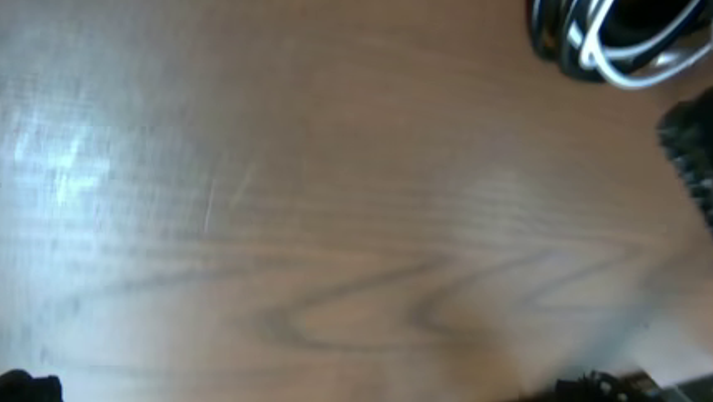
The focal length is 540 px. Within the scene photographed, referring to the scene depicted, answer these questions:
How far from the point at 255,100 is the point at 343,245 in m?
0.091

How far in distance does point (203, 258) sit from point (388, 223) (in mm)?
85

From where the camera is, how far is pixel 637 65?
8.72 inches

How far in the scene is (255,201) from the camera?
0.201 metres

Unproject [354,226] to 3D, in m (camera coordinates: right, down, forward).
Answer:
(-0.001, 0.011, 0.238)

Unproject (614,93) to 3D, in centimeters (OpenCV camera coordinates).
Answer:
(12.0, -5.0, 26.3)

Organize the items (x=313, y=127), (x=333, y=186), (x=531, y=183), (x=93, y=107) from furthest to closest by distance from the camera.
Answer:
(x=531, y=183) → (x=333, y=186) → (x=313, y=127) → (x=93, y=107)

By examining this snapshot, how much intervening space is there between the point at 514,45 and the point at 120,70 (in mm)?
144

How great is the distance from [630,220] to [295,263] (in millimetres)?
240

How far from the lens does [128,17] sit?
0.139 metres

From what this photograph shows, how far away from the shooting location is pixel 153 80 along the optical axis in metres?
0.153

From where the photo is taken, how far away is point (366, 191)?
0.227m

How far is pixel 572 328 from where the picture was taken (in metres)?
0.444

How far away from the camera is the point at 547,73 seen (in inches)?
9.14

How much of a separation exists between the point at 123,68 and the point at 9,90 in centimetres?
3.0

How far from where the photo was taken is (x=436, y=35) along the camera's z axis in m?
0.192

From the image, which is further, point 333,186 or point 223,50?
point 333,186

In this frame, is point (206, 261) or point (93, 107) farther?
point (206, 261)

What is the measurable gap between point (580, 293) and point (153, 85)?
35.0 cm

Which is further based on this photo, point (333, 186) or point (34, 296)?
point (333, 186)

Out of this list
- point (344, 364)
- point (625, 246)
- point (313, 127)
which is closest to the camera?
point (313, 127)

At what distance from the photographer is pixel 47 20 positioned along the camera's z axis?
130 millimetres

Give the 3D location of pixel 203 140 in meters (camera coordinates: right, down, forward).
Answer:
(-0.050, -0.020, 0.174)
